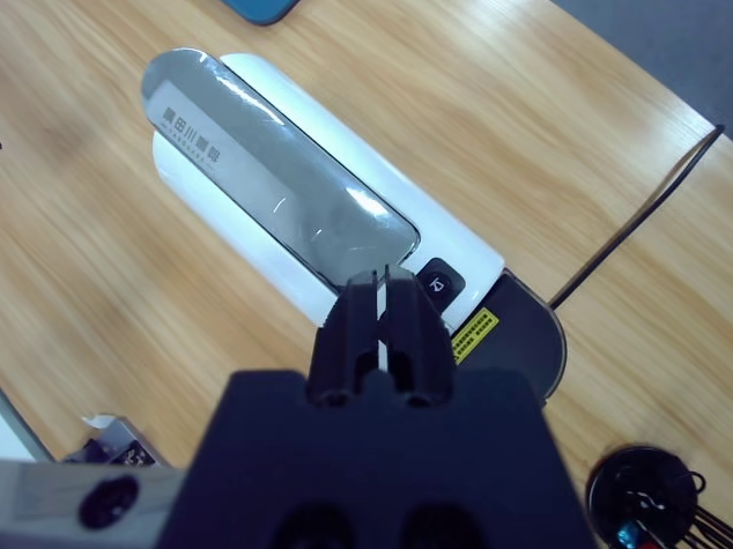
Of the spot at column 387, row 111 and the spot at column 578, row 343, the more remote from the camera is the spot at column 387, row 111.
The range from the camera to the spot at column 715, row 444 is 0.326 m.
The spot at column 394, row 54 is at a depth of 0.418 m.
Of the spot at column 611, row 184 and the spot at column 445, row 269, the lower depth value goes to the spot at column 445, row 269.
